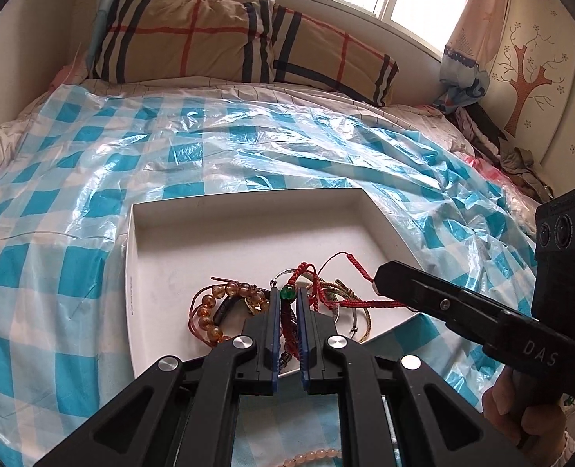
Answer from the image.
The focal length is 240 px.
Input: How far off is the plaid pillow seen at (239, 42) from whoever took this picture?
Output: Somewhere near 23.1 in.
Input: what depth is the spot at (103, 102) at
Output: Close to 16.4 in.
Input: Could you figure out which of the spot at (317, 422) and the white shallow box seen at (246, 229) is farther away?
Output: It's the white shallow box seen at (246, 229).
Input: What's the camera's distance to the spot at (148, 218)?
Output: The spot at (148, 218) sits about 8.7 in away.
